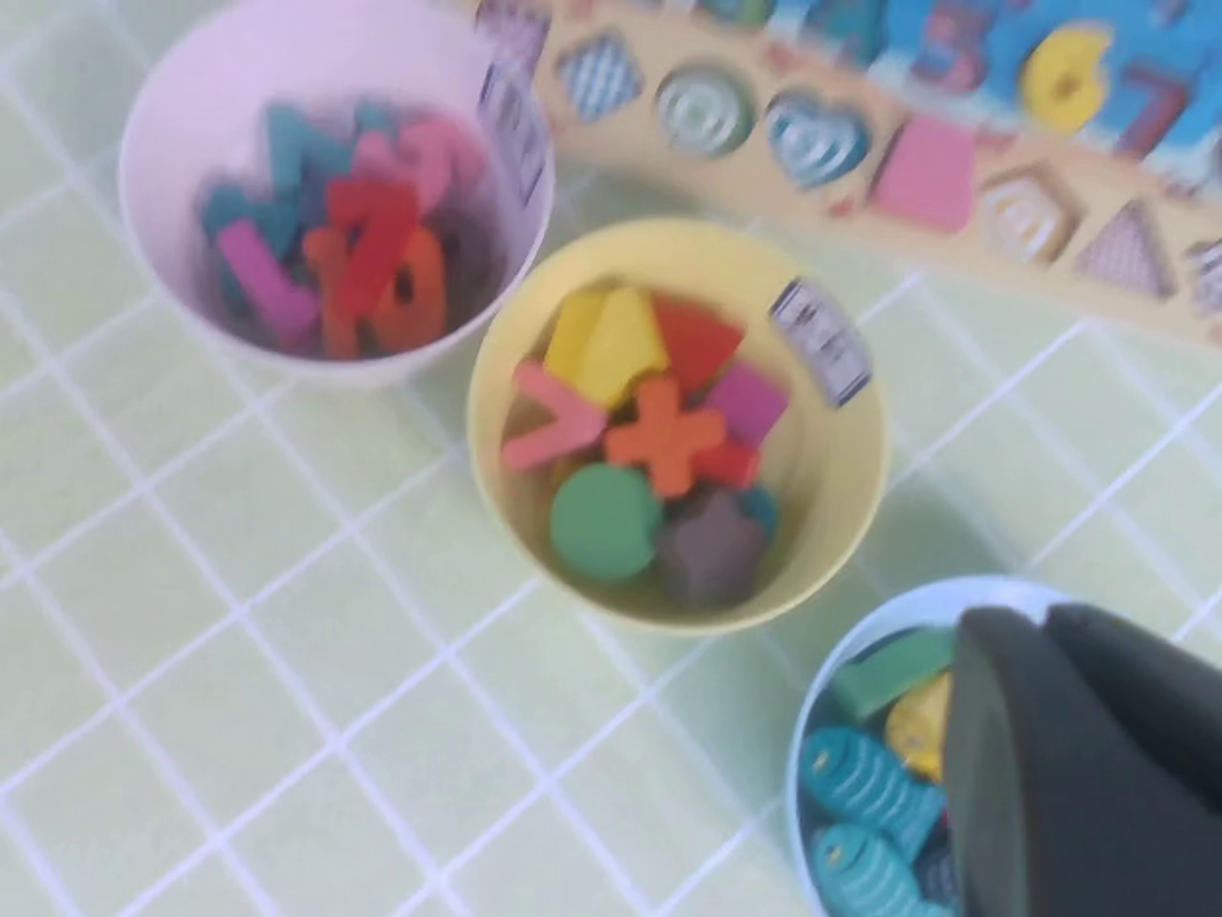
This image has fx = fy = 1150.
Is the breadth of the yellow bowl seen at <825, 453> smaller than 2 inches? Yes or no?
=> no
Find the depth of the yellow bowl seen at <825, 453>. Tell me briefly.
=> 14.0 inches.
